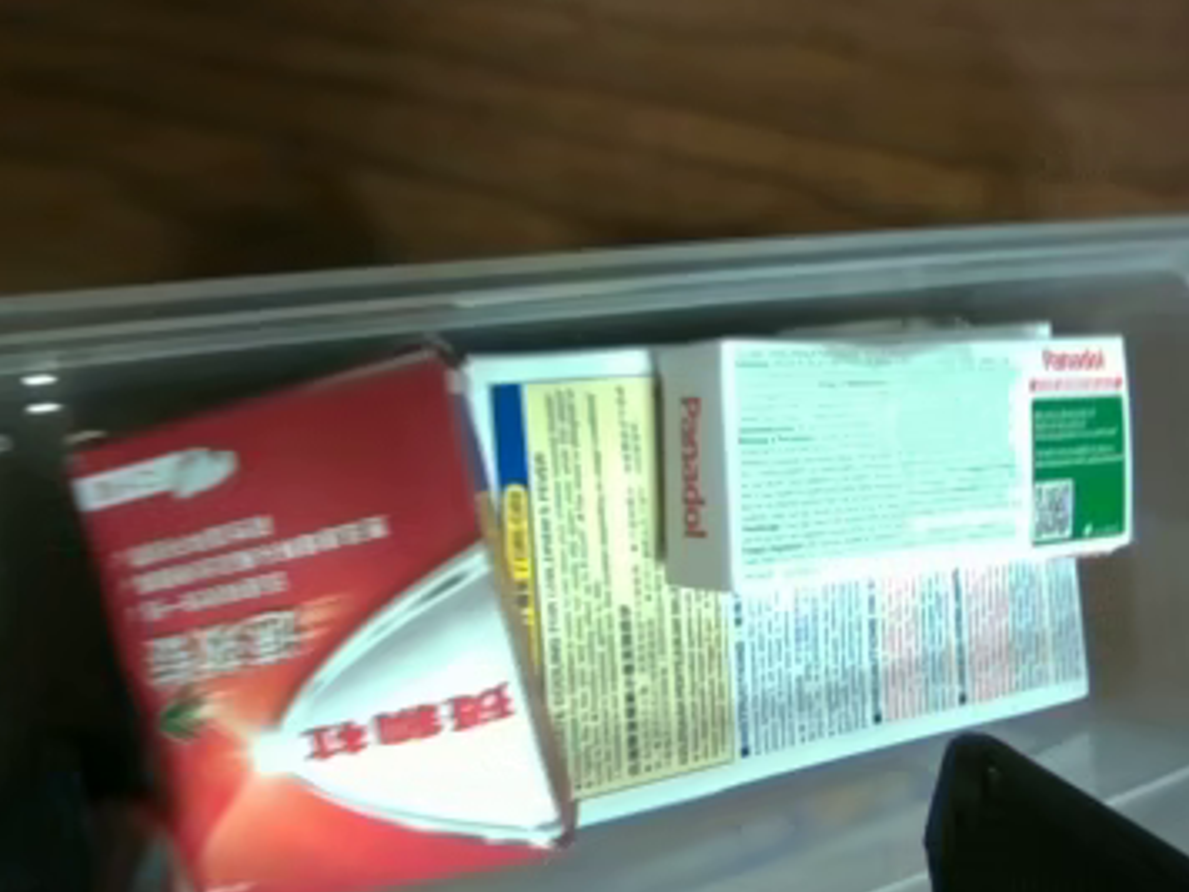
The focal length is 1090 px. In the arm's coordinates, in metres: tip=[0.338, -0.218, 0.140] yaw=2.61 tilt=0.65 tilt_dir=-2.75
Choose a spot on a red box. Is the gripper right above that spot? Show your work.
Red box: pixel (315, 633)
Going straight down, the gripper lands at: (239, 641)
Offset right in the picture ≈ 0.012 m
Offset up in the picture ≈ 0.001 m
Picture right, in the arm's axes = (cos(yaw), sin(yaw)) = (cos(2.61), sin(2.61)) = (-0.862, 0.507)
Picture up, in the arm's axes = (-sin(yaw), cos(yaw)) = (-0.507, -0.862)
Move = offset right × picture right + offset up × picture up = 0.012 × (-0.862, 0.507) + 0.001 × (-0.507, -0.862) = (-0.011, 0.005) m
Target = tip + move = (0.338, -0.218) + (-0.011, 0.005) = (0.327, -0.213) m
Length of the move = √((-0.011)² + 0.005²) = 0.012 m
Lined up (within 0.02 m)? 0.012 < 0.02, so yes
